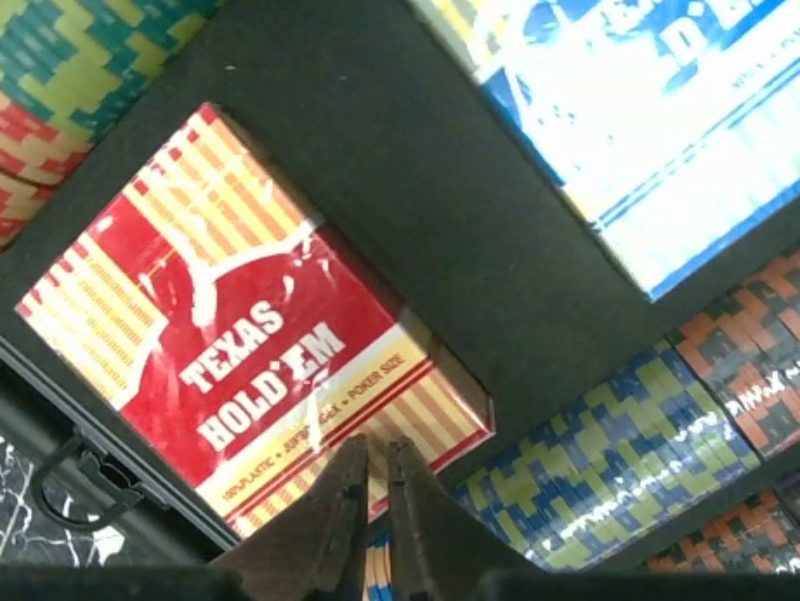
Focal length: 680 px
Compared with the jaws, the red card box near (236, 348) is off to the left.
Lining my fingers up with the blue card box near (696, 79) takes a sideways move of 6 cm to the right.
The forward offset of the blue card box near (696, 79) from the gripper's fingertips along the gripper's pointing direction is 4 cm.
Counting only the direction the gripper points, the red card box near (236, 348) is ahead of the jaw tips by 2 cm.
